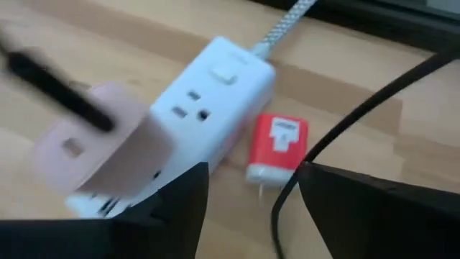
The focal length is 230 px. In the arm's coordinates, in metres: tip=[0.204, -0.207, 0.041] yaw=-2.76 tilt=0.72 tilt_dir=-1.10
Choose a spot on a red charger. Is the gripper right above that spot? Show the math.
Red charger: pixel (277, 147)
Spot straight below the gripper: (252, 183)
Gap right in the image ≈ 0.016 m
Gap up in the image ≈ 0.021 m
Image right, in the arm's axes = (cos(yaw), sin(yaw)) = (cos(-2.76), sin(-2.76)) = (-0.928, -0.372)
Image up, in the arm's axes = (-sin(yaw), cos(yaw)) = (0.372, -0.928)
Move = gap right · image right + gap up · image up = 0.016 · (-0.928, -0.372) + 0.021 · (0.372, -0.928) = (-0.007, -0.025) m
Goal = tip + move = (0.204, -0.207) + (-0.007, -0.025) = (0.197, -0.232) m
Length of the move = √((-0.007)² + (-0.025)²) = 0.026 m
Lined up (within 0.02 m)? 0.026 ≥ 0.02, so no
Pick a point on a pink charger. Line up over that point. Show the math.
Pink charger: pixel (100, 144)
Spot straight below the gripper: (252, 183)
Gap right in the image ≈ -0.055 m
Gap up in the image ≈ 0.004 m
Image right, in the arm's axes = (cos(yaw), sin(yaw)) = (cos(-2.76), sin(-2.76)) = (-0.928, -0.372)
Image up, in the arm's axes = (-sin(yaw), cos(yaw)) = (0.372, -0.928)
Move = gap right · image right + gap up · image up = -0.055 · (-0.928, -0.372) + 0.004 · (0.372, -0.928) = (0.053, 0.017) m
Goal = tip + move = (0.204, -0.207) + (0.053, 0.017) = (0.257, -0.190) m
Length of the move = √(0.053² + 0.017²) = 0.056 m
Already lined up (within 0.02 m)? 0.056 ≥ 0.02, so no
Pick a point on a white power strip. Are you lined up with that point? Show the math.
White power strip: pixel (208, 93)
Spot straight below the gripper: (252, 183)
Gap right in the image ≈ -0.024 m
Gap up in the image ≈ 0.046 m
Image right, in the arm's axes = (cos(yaw), sin(yaw)) = (cos(-2.76), sin(-2.76)) = (-0.928, -0.372)
Image up, in the arm's axes = (-sin(yaw), cos(yaw)) = (0.372, -0.928)
Move = gap right · image right + gap up · image up = -0.024 · (-0.928, -0.372) + 0.046 · (0.372, -0.928) = (0.039, -0.034) m
Goal = tip + move = (0.204, -0.207) + (0.039, -0.034) = (0.243, -0.241) m
Length of the move = √(0.039² + (-0.034)²) = 0.052 m
Lined up (within 0.02 m)? 0.052 ≥ 0.02, so no
